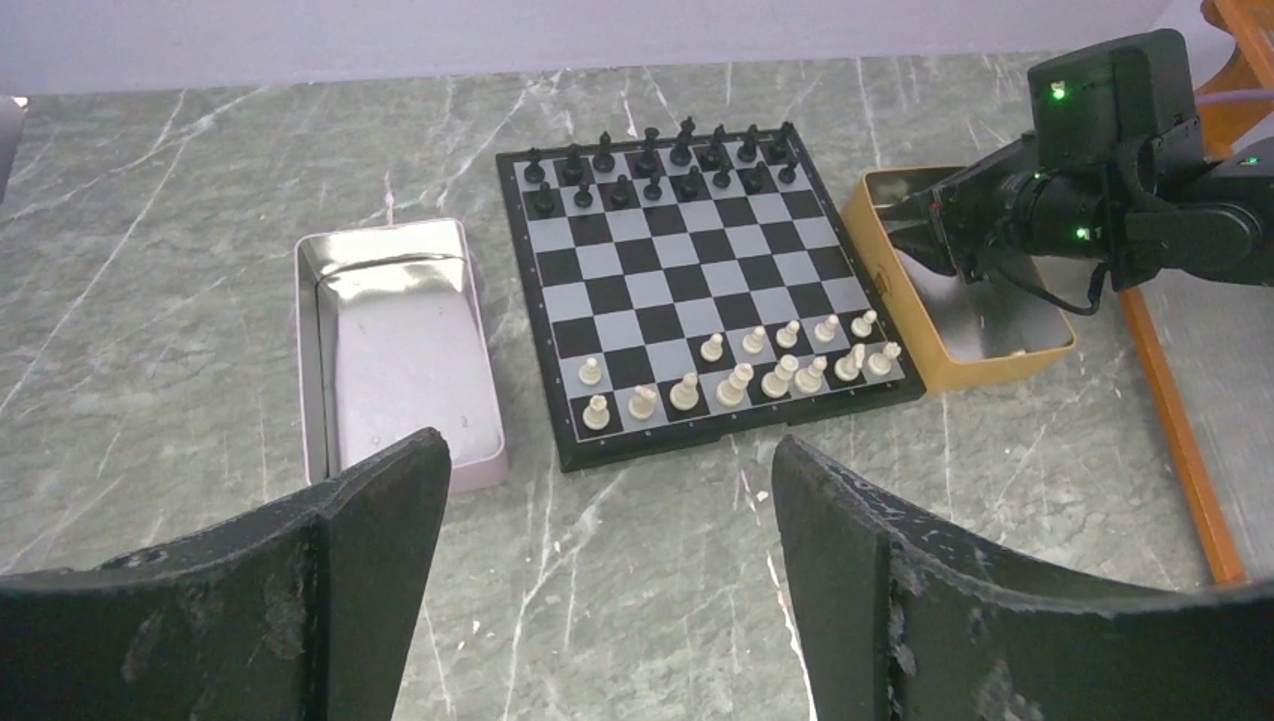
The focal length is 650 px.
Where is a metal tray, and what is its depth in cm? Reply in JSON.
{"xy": [391, 338], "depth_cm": 47.4}
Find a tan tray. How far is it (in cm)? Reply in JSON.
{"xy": [984, 334], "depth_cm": 54.1}
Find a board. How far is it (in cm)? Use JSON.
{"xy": [666, 271], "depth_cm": 51.4}
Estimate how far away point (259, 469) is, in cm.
41.9
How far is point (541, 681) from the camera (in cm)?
38.1
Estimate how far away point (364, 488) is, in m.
0.10
